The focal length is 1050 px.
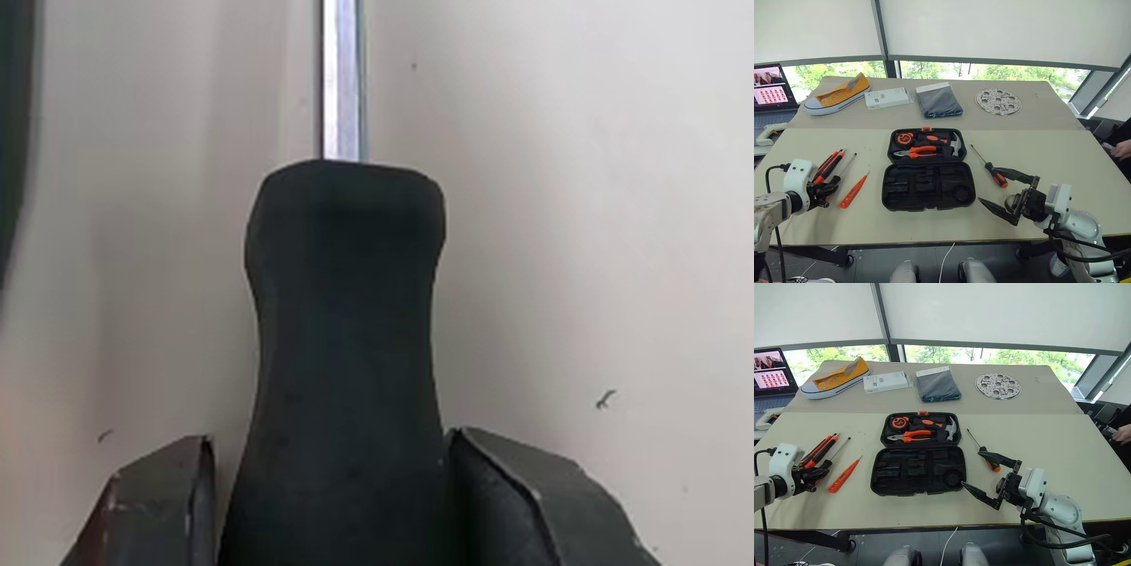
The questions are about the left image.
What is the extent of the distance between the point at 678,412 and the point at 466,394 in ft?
0.072

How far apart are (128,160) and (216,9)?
21 millimetres

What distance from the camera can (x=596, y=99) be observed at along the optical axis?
0.125 m

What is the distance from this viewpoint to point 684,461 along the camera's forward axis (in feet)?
0.358

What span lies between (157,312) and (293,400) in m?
0.025

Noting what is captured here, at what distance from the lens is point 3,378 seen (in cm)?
9.9

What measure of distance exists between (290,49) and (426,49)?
0.016m

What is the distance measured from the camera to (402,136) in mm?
119

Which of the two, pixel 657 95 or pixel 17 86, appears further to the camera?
pixel 657 95

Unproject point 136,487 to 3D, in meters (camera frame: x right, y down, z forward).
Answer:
(-0.018, 0.016, 0.078)

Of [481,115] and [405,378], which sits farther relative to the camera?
[481,115]

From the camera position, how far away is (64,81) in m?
0.114

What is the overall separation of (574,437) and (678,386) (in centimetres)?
1.3

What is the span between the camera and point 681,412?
0.365 feet

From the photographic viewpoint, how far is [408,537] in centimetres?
8.1

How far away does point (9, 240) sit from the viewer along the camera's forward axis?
97 millimetres

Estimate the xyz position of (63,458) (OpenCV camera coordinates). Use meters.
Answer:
(-0.030, 0.017, 0.097)

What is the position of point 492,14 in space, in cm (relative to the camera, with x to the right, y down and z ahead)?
(1.3, -3.0, 12.7)

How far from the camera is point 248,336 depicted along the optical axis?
0.346ft
